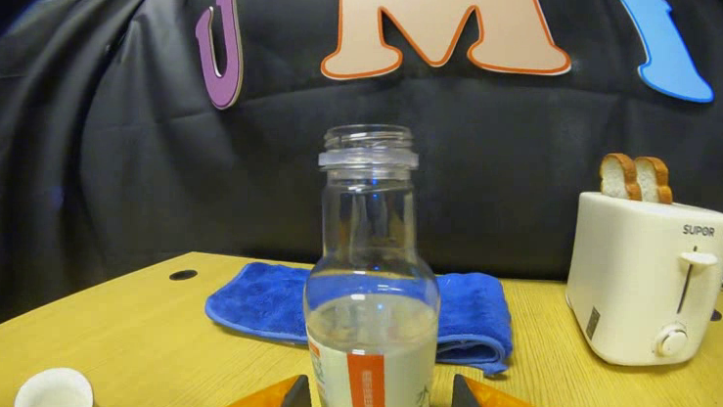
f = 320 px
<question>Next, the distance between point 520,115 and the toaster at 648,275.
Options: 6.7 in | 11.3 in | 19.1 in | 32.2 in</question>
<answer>11.3 in</answer>
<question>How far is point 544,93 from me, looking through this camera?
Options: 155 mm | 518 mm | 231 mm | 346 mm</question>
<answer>346 mm</answer>
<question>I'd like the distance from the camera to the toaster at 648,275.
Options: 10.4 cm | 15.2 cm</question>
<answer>15.2 cm</answer>
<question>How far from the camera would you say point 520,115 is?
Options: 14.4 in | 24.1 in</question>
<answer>14.4 in</answer>
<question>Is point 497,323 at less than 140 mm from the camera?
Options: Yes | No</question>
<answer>No</answer>
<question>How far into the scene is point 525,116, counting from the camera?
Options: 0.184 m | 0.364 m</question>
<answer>0.364 m</answer>
